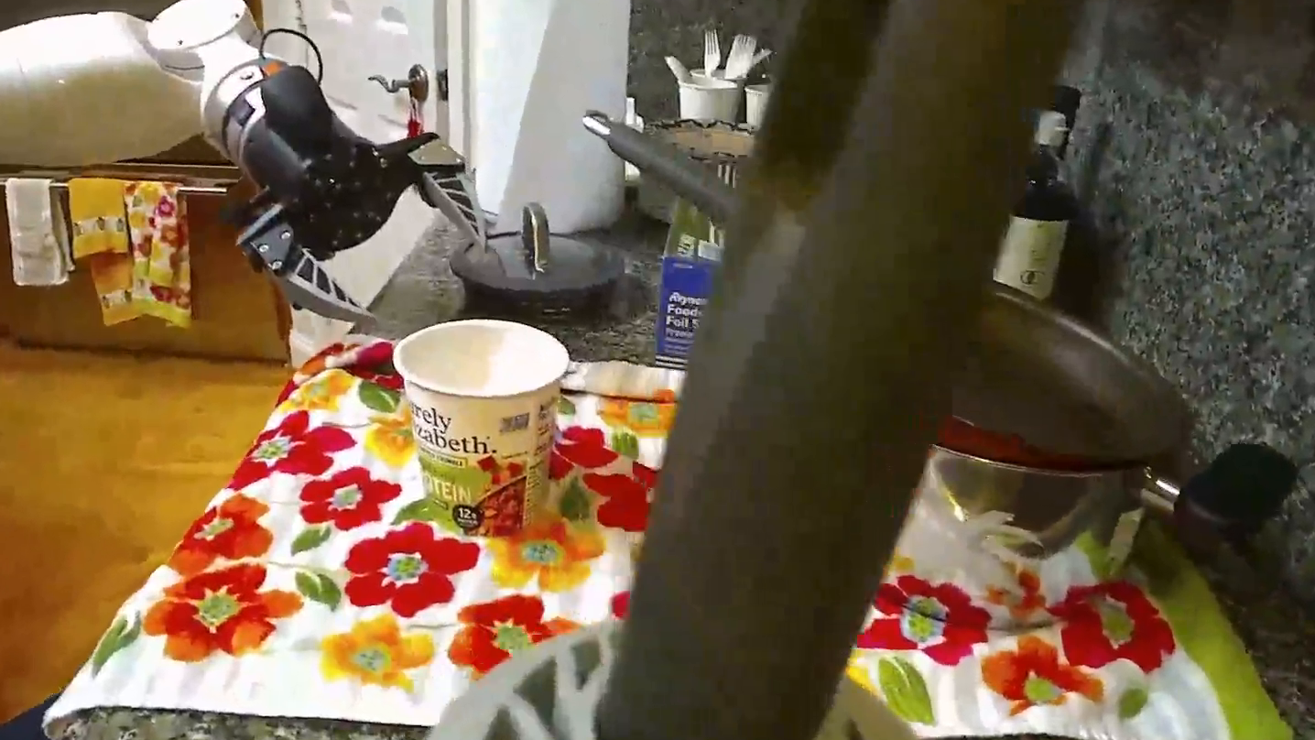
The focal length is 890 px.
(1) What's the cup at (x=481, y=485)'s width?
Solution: 74 millimeters
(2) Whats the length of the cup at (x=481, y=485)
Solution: 121 millimeters
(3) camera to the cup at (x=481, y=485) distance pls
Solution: 460 millimeters
